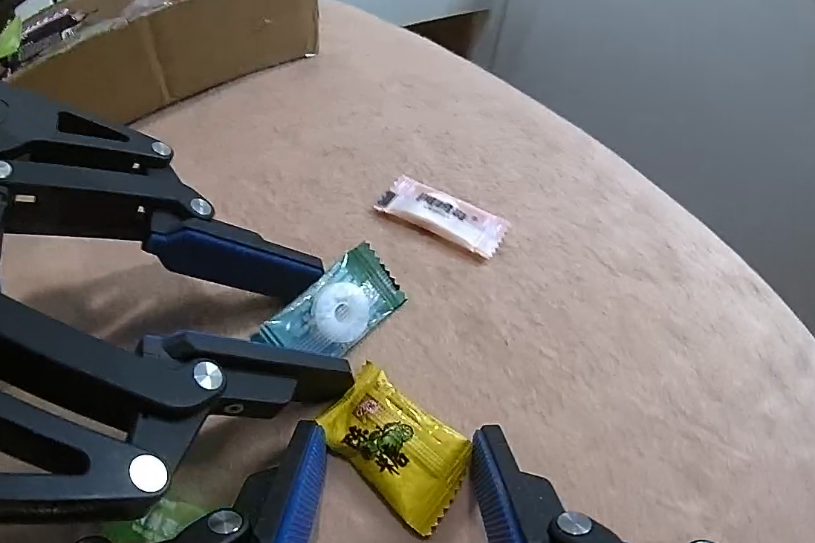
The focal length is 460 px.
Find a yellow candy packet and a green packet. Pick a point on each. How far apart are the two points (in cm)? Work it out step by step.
Yellow candy packet: at (412, 459), depth ≈ 12.0 cm
Green packet: at (330, 318), depth ≈ 13.8 cm
Offset across the image ≈ 4.5 cm
Depth offset = 13.8 - 12.0 = 1.8 cm
Straight-line distance = √(offset across the image² + depth offset²) = √(4.5² + 1.8²) = 4.8 cm
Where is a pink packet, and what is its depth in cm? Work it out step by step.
Location: (441, 214)
Edge pixels: (387, 191), (500, 240)
Size in the image = √((500 - 387)² + (240 - 191)²) = 123 px
Real size ≈ 4.9 cm
Distance from the camera = focal length × real size / size in the image = 460 × 4.9 / 123 = 18.3 cm
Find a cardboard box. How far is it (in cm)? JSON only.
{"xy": [243, 10], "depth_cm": 19.7}
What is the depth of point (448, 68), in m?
0.241
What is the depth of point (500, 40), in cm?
66.9
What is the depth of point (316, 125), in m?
0.207
